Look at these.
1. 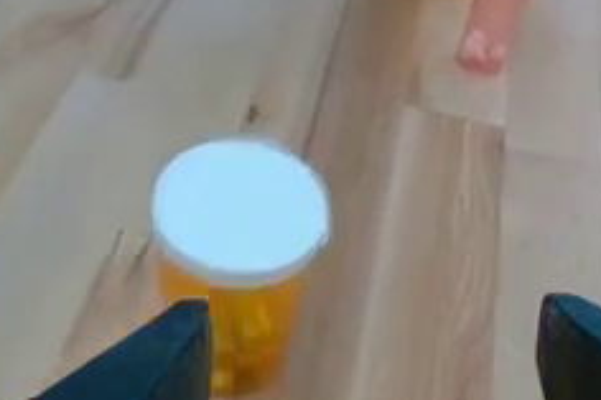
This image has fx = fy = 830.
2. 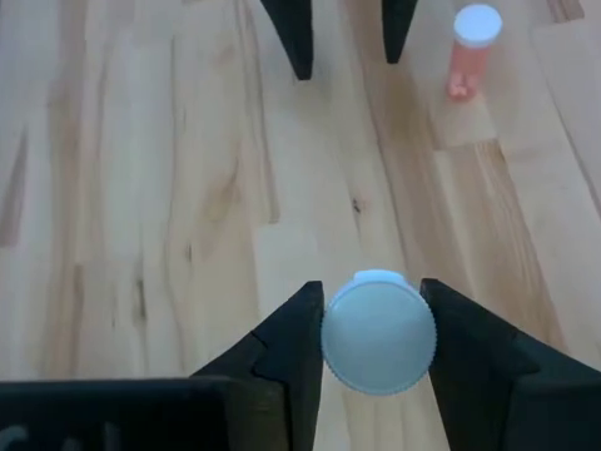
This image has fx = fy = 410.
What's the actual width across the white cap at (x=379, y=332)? 2.7 centimetres
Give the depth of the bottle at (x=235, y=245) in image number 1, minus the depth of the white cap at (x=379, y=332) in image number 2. 11.0 centimetres
